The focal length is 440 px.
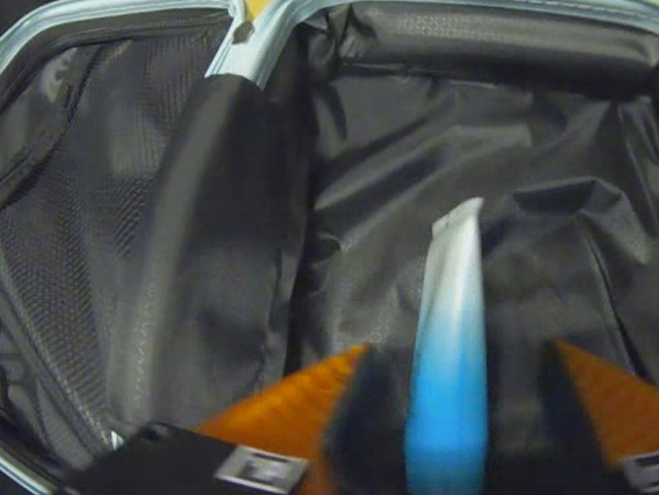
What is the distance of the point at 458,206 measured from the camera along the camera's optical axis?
190 mm

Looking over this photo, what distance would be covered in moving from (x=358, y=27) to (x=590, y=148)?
0.142m

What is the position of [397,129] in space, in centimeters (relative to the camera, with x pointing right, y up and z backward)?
(3.3, 6.8, -21.2)

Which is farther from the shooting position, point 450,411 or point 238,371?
point 238,371

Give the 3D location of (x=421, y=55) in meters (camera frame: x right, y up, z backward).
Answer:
(0.044, 0.112, -0.200)

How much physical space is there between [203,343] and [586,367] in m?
0.129

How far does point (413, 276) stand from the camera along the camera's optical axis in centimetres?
19.0

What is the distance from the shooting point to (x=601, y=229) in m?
0.179

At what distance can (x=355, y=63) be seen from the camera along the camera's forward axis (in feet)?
0.704

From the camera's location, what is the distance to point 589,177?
186 millimetres

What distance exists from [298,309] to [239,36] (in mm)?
140

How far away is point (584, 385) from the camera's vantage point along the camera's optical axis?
105 millimetres

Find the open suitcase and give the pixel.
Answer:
(352, 6)

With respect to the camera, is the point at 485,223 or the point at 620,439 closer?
the point at 620,439

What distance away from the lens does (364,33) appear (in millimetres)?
195

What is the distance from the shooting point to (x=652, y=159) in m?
0.179

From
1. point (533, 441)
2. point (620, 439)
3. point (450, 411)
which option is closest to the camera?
point (620, 439)
